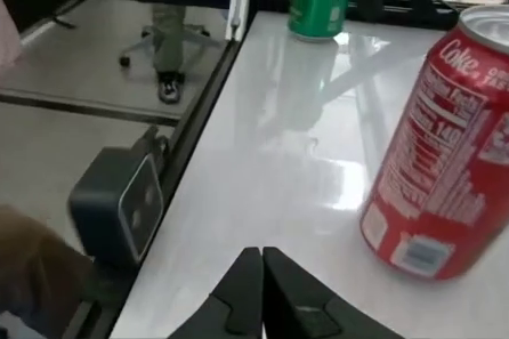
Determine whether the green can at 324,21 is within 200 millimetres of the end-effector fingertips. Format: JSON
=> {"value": false}
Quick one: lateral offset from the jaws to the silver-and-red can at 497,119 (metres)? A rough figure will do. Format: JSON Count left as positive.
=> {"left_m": -0.09}
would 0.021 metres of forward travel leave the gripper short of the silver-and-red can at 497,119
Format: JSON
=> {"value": true}
